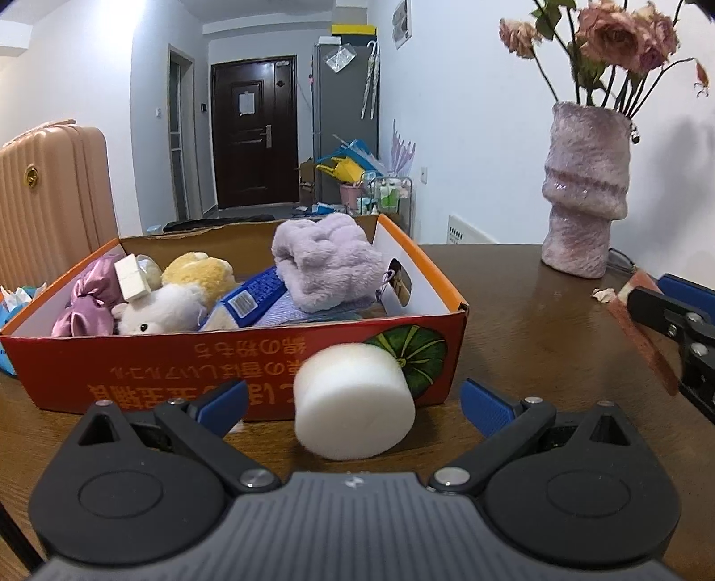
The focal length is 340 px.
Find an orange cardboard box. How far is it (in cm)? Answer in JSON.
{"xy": [78, 364], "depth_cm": 15.0}
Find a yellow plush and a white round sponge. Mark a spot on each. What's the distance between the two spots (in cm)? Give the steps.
Yellow plush: at (212, 275), depth ≈ 26.3 cm
White round sponge: at (353, 398), depth ≈ 14.5 cm
Gap across the image ≈ 13.6 cm
Depth gap = 26.3 - 14.5 = 11.8 cm
Total distance = sqrt(gap across the image^2 + depth gap^2) = sqrt(13.6^2 + 11.8^2) = 18.0 cm
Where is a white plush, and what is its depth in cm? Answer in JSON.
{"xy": [172, 309], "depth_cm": 23.4}
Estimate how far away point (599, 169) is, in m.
0.32
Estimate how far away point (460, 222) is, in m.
1.27
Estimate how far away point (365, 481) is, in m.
0.06
